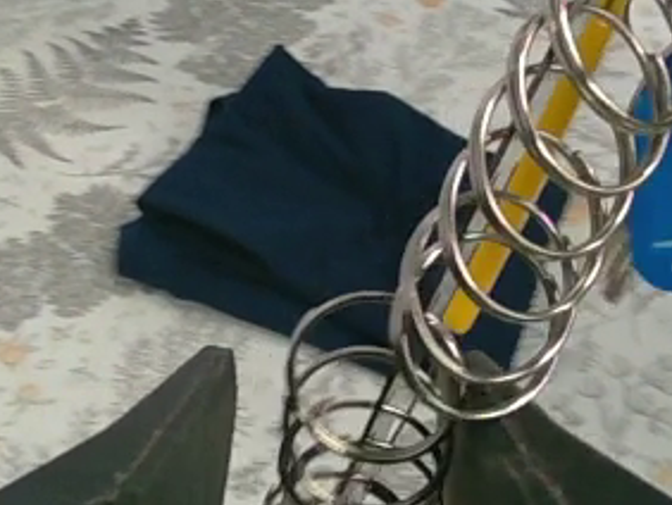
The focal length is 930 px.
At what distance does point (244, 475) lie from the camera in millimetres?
450

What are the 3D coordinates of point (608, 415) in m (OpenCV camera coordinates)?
(0.145, 0.087, 0.489)

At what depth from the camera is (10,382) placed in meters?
0.469

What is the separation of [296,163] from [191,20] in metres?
0.185

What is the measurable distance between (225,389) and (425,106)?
0.515 metres

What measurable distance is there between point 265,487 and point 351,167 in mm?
187

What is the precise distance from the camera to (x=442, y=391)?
128mm

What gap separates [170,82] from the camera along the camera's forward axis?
61.7 cm

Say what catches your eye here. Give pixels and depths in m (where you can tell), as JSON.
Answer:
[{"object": "folded navy cloth", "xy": [303, 208], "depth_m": 0.516}, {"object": "keyring", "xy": [480, 301]}, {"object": "yellow tag", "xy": [539, 177]}]

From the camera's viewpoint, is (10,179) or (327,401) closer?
(327,401)

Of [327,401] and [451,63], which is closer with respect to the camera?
[327,401]

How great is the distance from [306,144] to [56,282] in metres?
0.160

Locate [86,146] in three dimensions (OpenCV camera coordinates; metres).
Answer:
(-0.153, -0.065, 0.574)

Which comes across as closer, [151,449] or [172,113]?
[151,449]

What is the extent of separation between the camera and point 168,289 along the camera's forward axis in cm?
50.2

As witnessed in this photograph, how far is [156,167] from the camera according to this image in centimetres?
56.8

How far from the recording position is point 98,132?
58.3cm

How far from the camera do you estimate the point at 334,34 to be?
2.183ft
